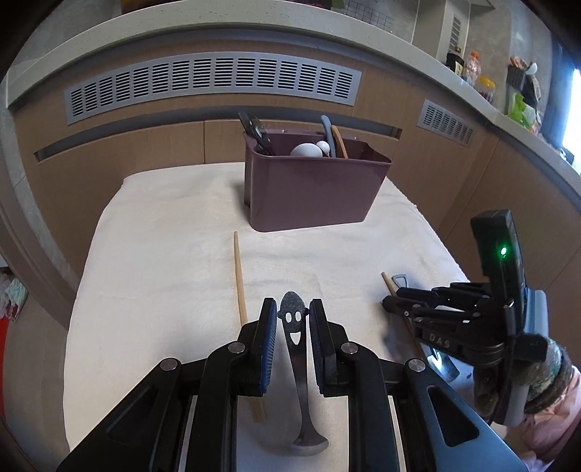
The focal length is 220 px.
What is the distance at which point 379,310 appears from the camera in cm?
22.1

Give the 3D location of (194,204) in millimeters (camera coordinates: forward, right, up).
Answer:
(297, -140, 58)

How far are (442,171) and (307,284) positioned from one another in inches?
24.92

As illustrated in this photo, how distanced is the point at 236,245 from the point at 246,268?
0.118 ft

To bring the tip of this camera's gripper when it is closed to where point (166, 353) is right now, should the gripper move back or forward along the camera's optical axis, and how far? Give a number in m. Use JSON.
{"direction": "forward", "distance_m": 0.025}

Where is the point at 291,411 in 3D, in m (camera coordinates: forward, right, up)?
(0.141, 0.000, -0.131)

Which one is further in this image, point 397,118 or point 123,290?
point 397,118

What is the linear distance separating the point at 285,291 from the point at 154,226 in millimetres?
192

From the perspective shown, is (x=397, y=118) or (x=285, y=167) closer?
(x=285, y=167)

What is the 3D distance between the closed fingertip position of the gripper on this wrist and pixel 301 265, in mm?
120

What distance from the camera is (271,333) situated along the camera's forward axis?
0.091 m

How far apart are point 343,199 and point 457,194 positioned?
0.699m

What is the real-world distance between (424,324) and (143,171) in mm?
499

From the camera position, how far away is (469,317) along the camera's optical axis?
0.127 meters

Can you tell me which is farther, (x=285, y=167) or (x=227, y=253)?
(x=227, y=253)

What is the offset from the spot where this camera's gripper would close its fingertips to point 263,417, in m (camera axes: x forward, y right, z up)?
(0.003, -0.022, -0.097)

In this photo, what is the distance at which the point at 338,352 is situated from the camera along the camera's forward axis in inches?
2.93

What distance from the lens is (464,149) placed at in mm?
514

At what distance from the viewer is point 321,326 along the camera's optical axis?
9.1 centimetres

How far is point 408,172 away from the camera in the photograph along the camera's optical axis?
538 mm

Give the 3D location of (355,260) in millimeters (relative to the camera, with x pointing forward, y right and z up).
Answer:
(268, 78, -18)

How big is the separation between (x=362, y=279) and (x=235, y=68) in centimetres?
38.0

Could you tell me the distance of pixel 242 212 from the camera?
0.299 m

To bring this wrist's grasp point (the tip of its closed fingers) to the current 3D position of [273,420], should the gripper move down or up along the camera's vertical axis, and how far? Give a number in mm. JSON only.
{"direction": "down", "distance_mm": 101}

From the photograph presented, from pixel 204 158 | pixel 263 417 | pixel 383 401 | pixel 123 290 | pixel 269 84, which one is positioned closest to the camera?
pixel 383 401

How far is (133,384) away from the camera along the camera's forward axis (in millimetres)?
127

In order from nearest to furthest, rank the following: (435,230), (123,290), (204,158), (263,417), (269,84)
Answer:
(263,417) → (123,290) → (269,84) → (204,158) → (435,230)
